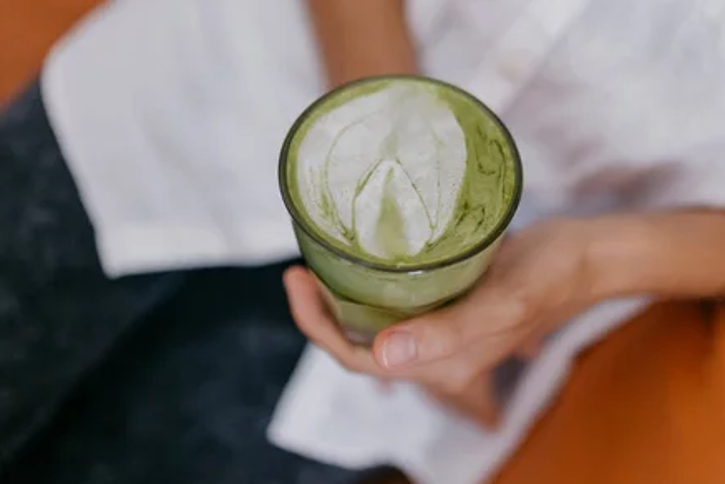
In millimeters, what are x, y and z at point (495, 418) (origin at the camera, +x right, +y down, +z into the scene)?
(113, 151, 826)

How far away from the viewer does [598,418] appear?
0.72 meters

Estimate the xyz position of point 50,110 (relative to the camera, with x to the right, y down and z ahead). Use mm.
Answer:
(-253, -107, 800)

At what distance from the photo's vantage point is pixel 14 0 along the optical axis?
1.01 metres

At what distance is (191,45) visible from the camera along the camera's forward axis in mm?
815

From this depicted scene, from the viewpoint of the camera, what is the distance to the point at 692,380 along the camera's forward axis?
66 centimetres

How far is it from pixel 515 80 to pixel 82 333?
398 millimetres

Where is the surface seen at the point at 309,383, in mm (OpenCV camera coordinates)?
(-44, 119, 817)

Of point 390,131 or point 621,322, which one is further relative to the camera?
point 621,322

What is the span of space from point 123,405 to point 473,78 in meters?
0.40

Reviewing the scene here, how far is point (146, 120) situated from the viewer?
0.81m

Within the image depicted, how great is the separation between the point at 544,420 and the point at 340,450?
17 centimetres

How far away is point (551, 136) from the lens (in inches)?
28.1

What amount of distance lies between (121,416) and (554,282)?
1.28ft

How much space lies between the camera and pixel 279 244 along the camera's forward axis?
804mm

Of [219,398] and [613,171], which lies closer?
[613,171]

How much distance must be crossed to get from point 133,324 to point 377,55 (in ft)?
1.03

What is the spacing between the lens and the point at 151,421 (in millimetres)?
813

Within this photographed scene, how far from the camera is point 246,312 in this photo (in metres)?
0.85

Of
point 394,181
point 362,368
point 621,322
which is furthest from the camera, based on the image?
point 621,322

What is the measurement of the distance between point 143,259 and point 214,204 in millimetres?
73

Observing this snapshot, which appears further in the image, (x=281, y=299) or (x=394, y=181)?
(x=281, y=299)

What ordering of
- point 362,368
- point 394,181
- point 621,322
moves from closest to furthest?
point 394,181 → point 362,368 → point 621,322
